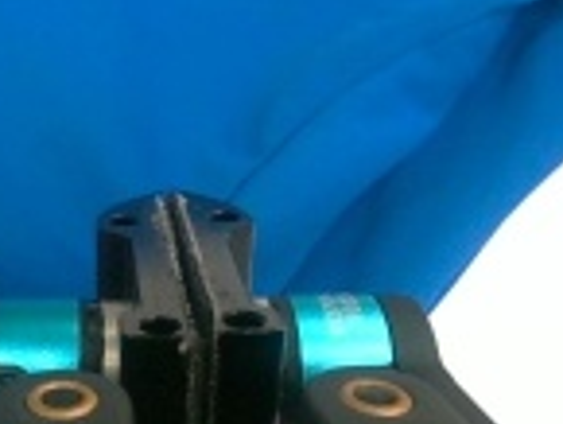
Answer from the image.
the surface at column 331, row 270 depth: 21 centimetres
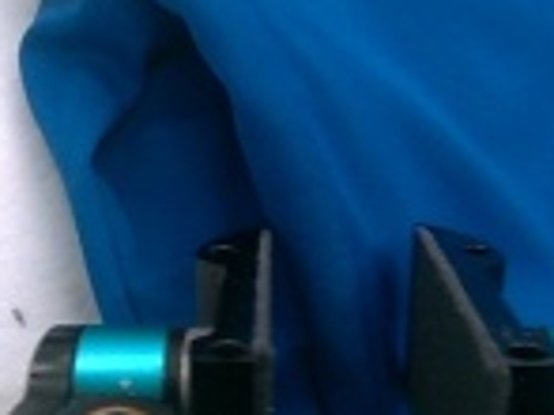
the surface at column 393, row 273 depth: 11 centimetres
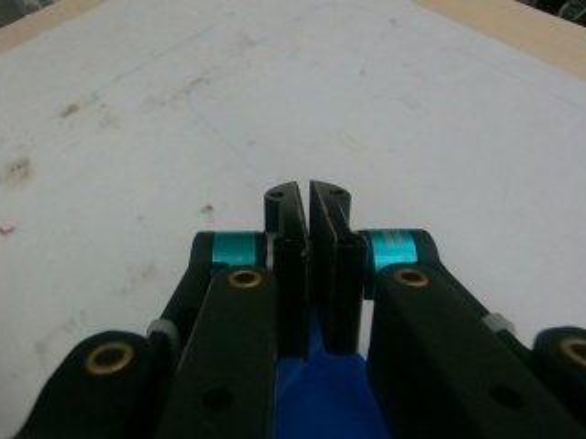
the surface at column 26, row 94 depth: 33 centimetres
